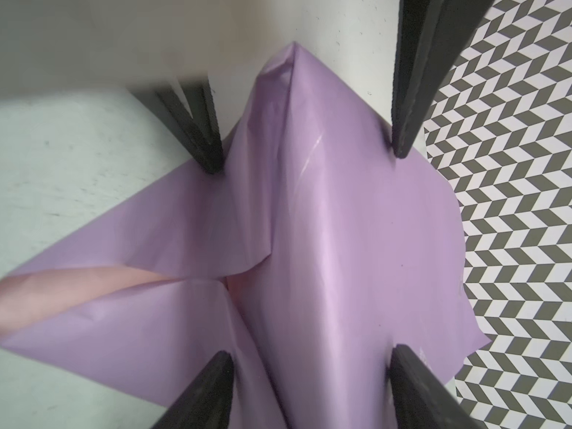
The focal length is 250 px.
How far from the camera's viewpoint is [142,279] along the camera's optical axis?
0.363 ft

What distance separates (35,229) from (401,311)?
0.146 meters

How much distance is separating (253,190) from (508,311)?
0.496 m

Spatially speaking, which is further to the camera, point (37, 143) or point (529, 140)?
point (529, 140)

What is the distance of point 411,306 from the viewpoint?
0.119 metres

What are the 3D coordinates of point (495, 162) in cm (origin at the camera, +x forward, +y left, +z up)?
(41.9, -35.2, 8.2)

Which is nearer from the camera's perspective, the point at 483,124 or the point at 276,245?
the point at 276,245

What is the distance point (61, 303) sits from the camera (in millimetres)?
89

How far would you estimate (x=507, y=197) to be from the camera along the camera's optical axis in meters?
0.406

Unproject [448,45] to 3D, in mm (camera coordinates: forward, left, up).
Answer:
(71, -47, 46)

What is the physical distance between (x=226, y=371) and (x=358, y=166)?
0.263ft

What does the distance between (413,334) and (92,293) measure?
138 mm

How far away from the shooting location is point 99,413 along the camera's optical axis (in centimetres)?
9.2

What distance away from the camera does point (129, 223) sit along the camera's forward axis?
0.355ft

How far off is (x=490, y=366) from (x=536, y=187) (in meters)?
0.272

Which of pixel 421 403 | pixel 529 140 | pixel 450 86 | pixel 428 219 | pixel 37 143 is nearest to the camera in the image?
pixel 421 403

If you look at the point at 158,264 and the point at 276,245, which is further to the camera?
the point at 158,264

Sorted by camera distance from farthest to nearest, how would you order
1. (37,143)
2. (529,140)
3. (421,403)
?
(529,140), (37,143), (421,403)

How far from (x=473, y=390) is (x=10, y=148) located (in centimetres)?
58.7

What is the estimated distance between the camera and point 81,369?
90mm

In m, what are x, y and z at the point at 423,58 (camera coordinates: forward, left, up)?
(0.075, -0.041, 0.044)

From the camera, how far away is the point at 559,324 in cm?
35.5

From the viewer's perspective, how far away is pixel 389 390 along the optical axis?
87mm
